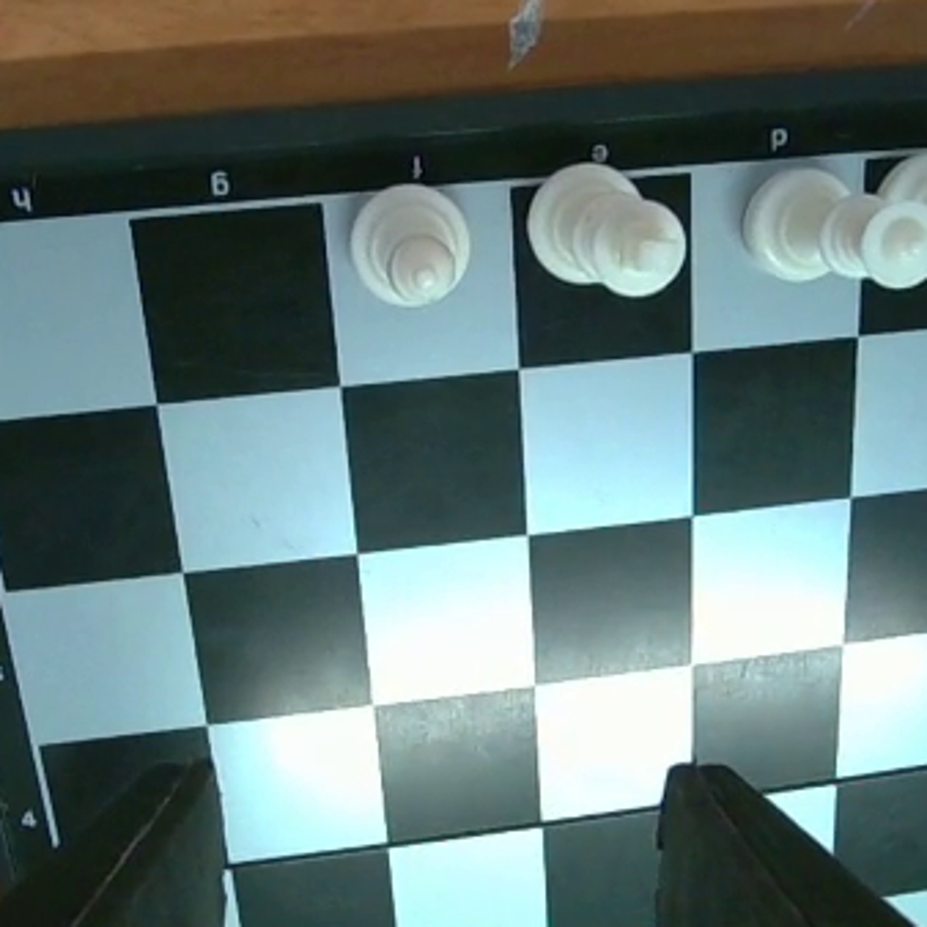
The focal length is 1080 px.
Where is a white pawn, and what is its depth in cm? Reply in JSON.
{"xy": [407, 237], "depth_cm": 17.7}
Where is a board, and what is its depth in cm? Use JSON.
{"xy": [925, 558], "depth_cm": 21.1}
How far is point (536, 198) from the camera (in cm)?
17.9
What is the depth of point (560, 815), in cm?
21.8
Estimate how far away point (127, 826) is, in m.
0.078
